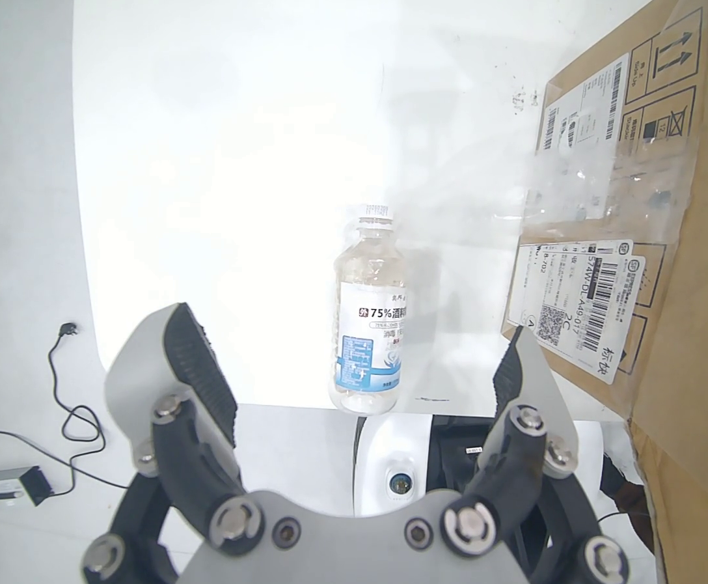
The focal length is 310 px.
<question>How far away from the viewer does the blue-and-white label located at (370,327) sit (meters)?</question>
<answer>Its depth is about 0.247 m.</answer>
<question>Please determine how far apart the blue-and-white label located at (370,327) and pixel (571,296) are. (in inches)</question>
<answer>~5.5 in</answer>
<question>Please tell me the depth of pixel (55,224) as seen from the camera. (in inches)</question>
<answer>Estimated at 34.7 in.</answer>
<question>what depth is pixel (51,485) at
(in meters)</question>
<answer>Looks like 1.005 m.</answer>
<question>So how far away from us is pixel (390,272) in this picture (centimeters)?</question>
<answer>It's about 25.0 cm away.</answer>
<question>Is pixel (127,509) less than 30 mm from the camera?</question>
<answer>no</answer>
